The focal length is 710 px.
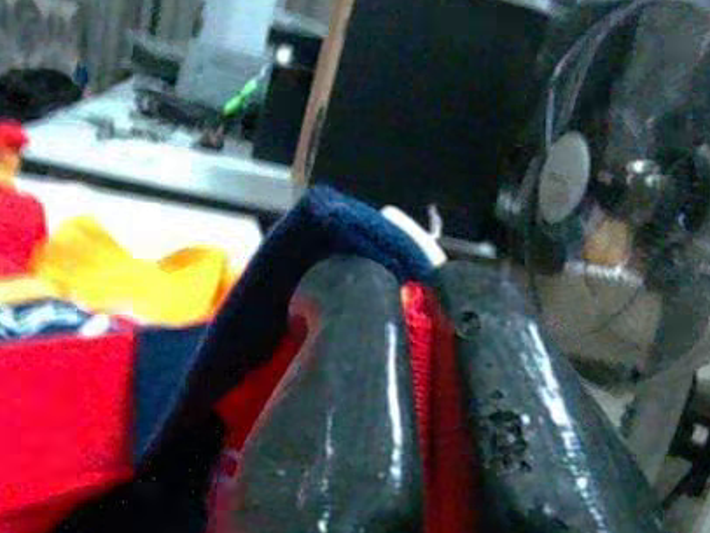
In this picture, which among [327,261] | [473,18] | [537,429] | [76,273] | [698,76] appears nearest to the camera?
[537,429]

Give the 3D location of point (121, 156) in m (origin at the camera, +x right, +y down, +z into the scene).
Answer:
(-0.339, -0.161, 1.013)

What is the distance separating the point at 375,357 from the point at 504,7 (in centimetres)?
97.9

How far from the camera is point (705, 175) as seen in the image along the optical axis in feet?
2.348

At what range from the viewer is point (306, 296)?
8.8cm

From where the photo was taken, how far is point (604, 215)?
30.39 inches

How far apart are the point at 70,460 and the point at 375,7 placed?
2.796 ft

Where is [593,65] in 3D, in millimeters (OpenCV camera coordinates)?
(275, -233, 799)

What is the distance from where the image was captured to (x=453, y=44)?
95.6 centimetres

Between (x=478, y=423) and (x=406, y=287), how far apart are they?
38mm

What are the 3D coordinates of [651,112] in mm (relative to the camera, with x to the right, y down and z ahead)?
(325, -169, 761)

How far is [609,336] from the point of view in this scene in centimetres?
79.0

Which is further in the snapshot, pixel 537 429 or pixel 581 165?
pixel 581 165

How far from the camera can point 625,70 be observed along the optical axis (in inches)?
30.57

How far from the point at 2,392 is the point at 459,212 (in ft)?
2.938

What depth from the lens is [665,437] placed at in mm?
836

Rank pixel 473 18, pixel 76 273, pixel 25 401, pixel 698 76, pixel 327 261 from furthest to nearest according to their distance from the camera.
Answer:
pixel 473 18
pixel 698 76
pixel 76 273
pixel 25 401
pixel 327 261

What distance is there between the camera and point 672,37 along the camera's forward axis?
0.732 m

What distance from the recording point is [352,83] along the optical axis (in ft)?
3.116

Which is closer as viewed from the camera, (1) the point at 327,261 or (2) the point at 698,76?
(1) the point at 327,261

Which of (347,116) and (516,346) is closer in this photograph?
(516,346)

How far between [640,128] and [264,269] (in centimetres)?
74.8

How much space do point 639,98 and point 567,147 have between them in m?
0.093
